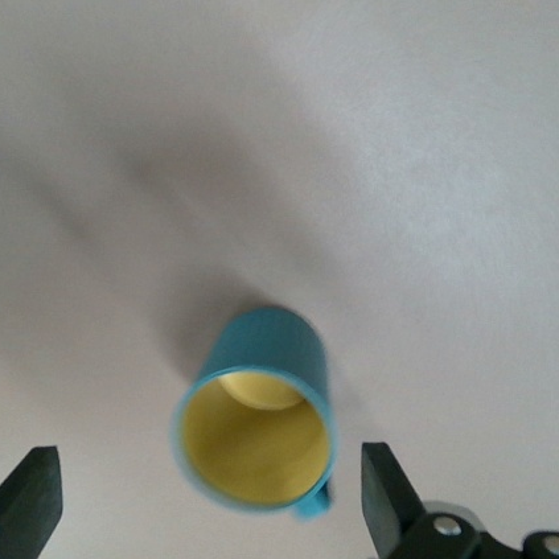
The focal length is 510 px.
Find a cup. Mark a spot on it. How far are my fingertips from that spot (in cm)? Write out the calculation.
Where the fingertips would meet: at (211, 452), depth ≈ 16.4 cm
Cup: at (255, 430), depth ≈ 31.8 cm
Forward = object depth - fingertip depth = 31.8 - 16.4 = 15.4 cm
Right of the fingertips ≈ 1.7 cm
Down from the fingertips ≈ 4.2 cm
Total distance = √(forward² + right² + down²) = √(15.4² + 1.7² + 4.2²) = 16.1 cm
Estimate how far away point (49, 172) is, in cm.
32.7
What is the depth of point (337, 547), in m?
0.369
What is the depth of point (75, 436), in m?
0.378
